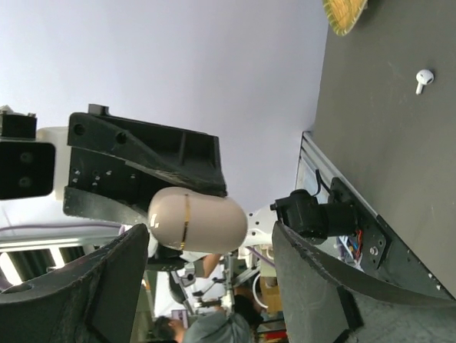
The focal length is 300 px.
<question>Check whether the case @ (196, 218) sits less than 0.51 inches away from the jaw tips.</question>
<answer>no</answer>
